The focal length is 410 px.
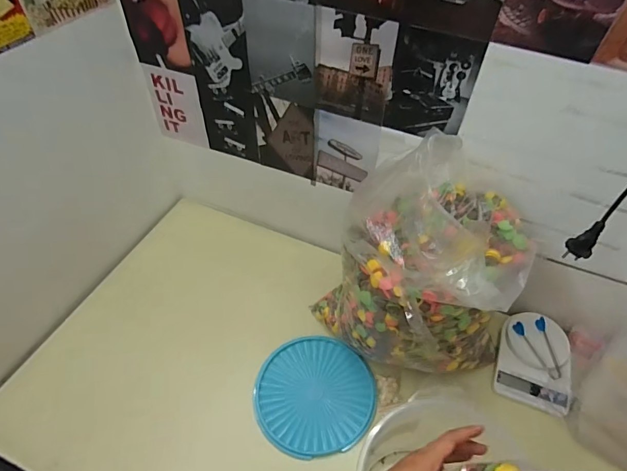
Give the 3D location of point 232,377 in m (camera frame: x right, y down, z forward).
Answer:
(-0.163, 0.288, 0.818)

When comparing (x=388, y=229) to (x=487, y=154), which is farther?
(x=487, y=154)

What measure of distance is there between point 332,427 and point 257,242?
42.9 cm

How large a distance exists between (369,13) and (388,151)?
0.695 ft

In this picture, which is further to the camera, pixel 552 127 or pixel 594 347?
pixel 594 347

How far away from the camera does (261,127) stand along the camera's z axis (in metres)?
0.762

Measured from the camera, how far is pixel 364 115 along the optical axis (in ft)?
2.151

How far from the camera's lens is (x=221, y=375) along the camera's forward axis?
821 mm

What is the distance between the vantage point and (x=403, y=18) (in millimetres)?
531

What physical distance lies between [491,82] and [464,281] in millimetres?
280

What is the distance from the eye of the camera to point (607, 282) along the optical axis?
714 millimetres

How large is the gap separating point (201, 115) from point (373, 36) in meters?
0.391

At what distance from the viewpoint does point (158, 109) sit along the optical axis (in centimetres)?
84.0

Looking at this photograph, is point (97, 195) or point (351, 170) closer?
point (351, 170)

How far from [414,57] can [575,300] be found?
0.568m

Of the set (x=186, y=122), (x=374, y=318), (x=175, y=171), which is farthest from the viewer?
(x=175, y=171)

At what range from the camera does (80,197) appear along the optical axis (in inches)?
33.89

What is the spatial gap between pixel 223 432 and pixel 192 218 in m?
0.465

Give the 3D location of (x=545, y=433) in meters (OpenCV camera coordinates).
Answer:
(0.392, 0.333, 0.662)

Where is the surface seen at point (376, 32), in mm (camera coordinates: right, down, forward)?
(87, -276, 558)

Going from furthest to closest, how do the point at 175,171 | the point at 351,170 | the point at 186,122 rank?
the point at 175,171
the point at 186,122
the point at 351,170

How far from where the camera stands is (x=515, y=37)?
489 millimetres

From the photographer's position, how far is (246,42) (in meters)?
0.653
